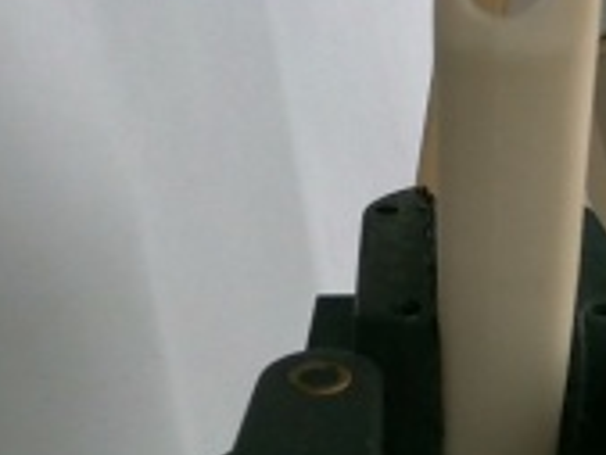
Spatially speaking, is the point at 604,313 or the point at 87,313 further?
the point at 87,313

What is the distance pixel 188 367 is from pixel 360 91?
0.14 metres

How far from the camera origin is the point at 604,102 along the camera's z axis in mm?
1441

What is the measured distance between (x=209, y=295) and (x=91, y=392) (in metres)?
0.04

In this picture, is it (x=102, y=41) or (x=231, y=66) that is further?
(x=231, y=66)

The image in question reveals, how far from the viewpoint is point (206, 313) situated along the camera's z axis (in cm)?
20.5

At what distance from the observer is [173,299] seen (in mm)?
198

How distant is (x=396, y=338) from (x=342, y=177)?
20.1 cm

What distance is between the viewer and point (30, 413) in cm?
16.2

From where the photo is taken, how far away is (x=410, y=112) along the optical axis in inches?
12.69

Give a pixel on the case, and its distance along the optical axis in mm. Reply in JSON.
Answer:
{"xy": [503, 223], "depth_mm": 56}

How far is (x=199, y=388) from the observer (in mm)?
196

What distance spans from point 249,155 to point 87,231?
6.4 cm

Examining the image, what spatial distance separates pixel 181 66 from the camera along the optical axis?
0.22 meters

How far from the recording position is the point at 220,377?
0.20 metres

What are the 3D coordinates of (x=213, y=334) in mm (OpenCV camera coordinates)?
(-22, 27, 205)

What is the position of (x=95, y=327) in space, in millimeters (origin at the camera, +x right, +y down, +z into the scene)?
(-45, 22, 179)

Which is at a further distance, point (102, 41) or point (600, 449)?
point (102, 41)
